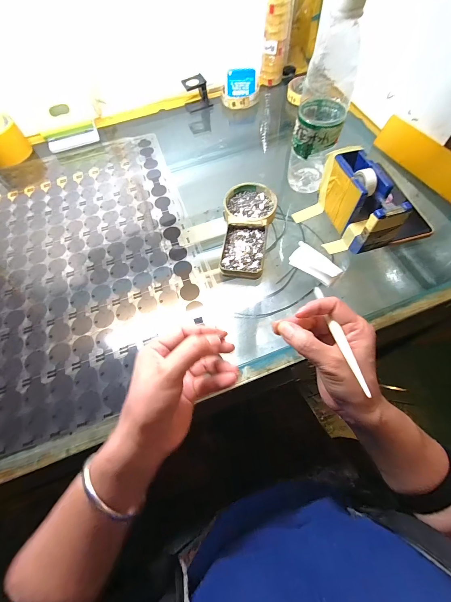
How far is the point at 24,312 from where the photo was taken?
0.372m

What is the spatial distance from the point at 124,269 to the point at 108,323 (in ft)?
0.283

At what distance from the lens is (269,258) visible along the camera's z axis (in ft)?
1.968

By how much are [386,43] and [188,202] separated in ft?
1.560

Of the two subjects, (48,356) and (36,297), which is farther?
(36,297)

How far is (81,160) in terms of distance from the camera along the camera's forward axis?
1.718ft

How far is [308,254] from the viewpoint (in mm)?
375

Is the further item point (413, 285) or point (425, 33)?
point (413, 285)

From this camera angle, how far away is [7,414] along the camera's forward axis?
0.311m

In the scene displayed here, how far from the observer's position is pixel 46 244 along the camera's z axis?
1.405ft

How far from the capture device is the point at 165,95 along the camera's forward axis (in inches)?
24.38

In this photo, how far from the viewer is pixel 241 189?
1.466ft

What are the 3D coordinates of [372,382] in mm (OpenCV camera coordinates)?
(133, 74, 243)

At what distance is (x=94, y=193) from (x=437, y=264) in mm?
687

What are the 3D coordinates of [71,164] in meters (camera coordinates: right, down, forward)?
(-0.299, -0.265, 0.520)

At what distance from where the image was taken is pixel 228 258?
15.12 inches

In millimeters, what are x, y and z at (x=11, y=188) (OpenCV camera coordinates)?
(-399, -209, 499)

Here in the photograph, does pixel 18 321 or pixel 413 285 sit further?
pixel 413 285

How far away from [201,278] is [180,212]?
5.53 inches

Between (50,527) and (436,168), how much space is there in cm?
65.6

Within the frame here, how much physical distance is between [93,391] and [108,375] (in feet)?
0.081

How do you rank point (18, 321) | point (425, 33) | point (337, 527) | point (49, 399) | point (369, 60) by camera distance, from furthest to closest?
point (369, 60) > point (425, 33) > point (18, 321) > point (49, 399) > point (337, 527)

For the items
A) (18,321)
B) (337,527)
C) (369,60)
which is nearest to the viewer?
(337,527)
